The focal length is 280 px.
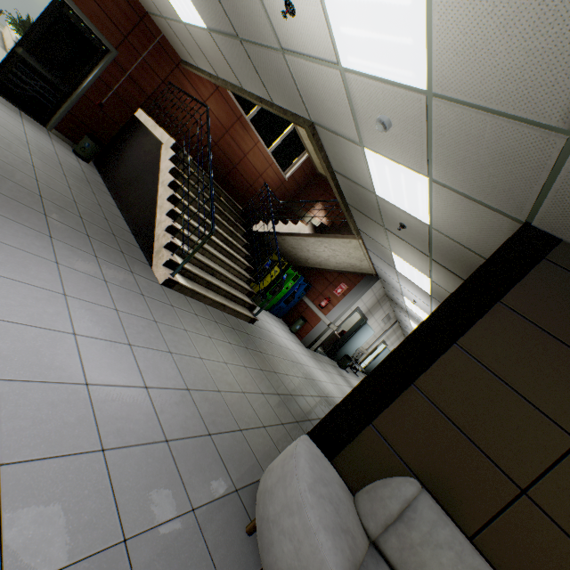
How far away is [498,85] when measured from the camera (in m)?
1.77

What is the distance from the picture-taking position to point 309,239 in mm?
7898

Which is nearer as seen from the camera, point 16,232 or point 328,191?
point 16,232

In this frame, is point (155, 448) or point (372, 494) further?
point (372, 494)

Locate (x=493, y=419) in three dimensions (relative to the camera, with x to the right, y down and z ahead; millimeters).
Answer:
(1573, 1016, 2146)

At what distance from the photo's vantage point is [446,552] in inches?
73.5

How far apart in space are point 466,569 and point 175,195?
5681 millimetres

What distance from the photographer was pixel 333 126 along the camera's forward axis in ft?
12.3

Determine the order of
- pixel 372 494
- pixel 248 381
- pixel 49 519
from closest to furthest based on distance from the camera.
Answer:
pixel 49 519
pixel 372 494
pixel 248 381

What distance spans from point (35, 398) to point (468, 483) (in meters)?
2.94

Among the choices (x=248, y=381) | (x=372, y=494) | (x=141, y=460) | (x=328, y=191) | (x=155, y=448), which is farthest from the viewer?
(x=328, y=191)

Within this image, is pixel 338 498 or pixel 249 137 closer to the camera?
pixel 338 498

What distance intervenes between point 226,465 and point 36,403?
4.88 feet

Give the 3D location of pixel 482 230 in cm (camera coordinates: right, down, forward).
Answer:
(211, -59, 304)

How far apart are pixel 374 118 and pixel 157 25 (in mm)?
6291

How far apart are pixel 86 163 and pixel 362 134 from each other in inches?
252

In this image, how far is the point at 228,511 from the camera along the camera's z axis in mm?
2076

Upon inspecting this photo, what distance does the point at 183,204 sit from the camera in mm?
5000

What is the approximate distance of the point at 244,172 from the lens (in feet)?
32.0

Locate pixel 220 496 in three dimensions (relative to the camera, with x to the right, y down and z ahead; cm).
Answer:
(-48, 158, 213)

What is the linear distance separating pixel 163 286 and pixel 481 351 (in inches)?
160

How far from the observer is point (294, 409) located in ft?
14.9

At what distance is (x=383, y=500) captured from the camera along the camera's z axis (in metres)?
2.08
